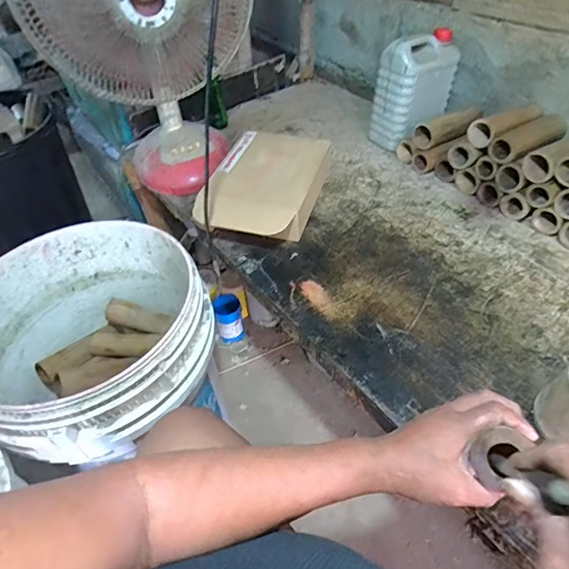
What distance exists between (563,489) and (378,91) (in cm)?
93.9

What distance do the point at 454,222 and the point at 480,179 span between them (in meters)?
0.117

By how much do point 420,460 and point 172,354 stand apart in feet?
1.347

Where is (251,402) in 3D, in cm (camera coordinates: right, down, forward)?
(-9.1, 32.8, 119.4)

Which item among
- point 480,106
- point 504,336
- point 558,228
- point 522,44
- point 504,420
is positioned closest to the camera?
point 504,420

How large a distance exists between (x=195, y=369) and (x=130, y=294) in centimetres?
35.8

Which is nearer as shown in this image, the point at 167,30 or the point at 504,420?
the point at 504,420

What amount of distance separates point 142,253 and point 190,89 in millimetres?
346

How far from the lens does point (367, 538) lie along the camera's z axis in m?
0.968

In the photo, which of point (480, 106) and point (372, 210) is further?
point (480, 106)

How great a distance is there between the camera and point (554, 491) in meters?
0.244

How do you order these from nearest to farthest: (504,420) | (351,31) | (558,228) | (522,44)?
(504,420) < (558,228) < (522,44) < (351,31)

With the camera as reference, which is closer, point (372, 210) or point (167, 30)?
point (167, 30)

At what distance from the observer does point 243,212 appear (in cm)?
81.0

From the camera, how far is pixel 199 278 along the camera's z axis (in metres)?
0.768

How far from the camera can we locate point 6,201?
4.640ft

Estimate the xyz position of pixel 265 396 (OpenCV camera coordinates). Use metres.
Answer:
(-0.054, 0.312, 1.206)

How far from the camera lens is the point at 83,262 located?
91.7 centimetres

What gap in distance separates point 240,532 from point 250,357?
93.3 centimetres

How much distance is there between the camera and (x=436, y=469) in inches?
15.29

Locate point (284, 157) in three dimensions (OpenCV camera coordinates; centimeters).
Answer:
(-0.1, -26.9, 91.1)

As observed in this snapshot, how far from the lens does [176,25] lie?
2.369 feet

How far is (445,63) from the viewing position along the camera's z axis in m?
0.949
